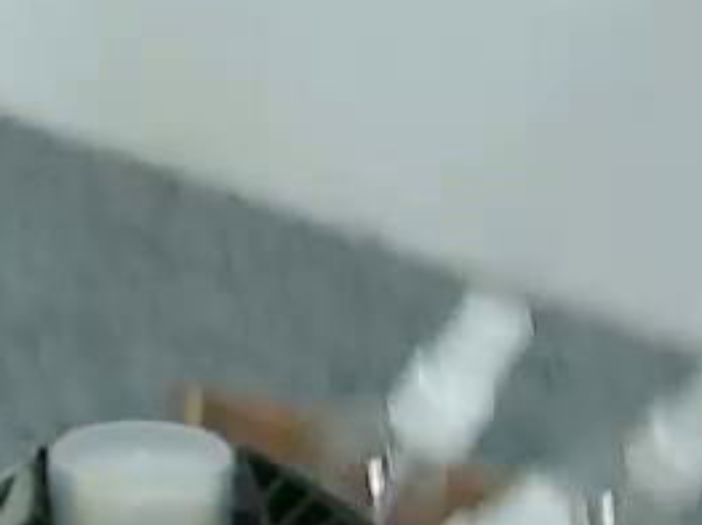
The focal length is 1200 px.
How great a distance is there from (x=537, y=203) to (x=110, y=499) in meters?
0.478

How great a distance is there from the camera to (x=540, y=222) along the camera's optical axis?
23.16 inches

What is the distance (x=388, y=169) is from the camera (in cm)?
57.4

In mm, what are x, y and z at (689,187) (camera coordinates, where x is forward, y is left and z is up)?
(570, -153, 33)

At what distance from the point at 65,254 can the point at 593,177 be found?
24.6 centimetres

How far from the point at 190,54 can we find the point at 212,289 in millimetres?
110

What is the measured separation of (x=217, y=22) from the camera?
53.2cm

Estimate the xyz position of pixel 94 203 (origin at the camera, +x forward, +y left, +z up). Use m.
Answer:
(0.518, 0.111, 0.026)

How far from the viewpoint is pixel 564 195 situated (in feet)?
1.909

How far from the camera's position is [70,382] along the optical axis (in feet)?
1.457

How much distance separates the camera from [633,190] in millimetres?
571

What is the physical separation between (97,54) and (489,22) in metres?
0.173

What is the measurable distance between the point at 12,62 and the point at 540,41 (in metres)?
0.232

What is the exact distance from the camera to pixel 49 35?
1.756 ft

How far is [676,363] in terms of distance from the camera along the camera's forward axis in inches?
23.47

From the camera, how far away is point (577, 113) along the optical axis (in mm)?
545

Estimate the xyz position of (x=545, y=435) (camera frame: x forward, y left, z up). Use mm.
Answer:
(530, -84, -76)
